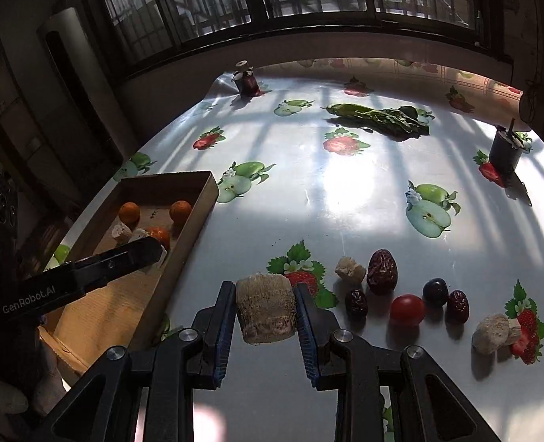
The distance between the lens and the box located at <190, 225> is two hundred seventy millimetres.
The camera sees the fruit-print tablecloth located at <346, 205> at a depth of two hundred seventy-seven millimetres.
Measured from the camera, the surface at <297, 159> is three hundred fifty-four millimetres away.
In the real scene, the fruit-print tablecloth located at <346, 205> and the box located at <190, 225> are separated by one hundred eighty-two millimetres, point to point.
The estimated distance from the similar pale chunk located at <266, 314> to the surface at <297, 159> is two hundred eighty-eight millimetres.
Seen from the camera, of the small dark jar located at <248, 84> and the cherry tomato located at <407, 309> the further one is the small dark jar.
Seen from the camera, the dark grape located at <435, 291> lies at a depth of one hundred seventy-two millimetres.
Along the camera's viewing axis, the similar pale chunk located at <266, 314> is one hundred three millimetres out.
